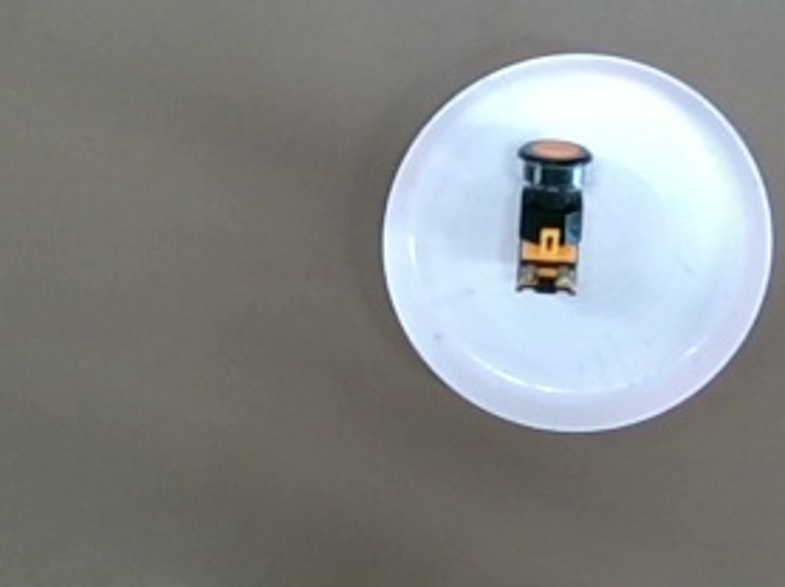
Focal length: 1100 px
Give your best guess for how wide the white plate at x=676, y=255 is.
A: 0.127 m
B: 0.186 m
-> B
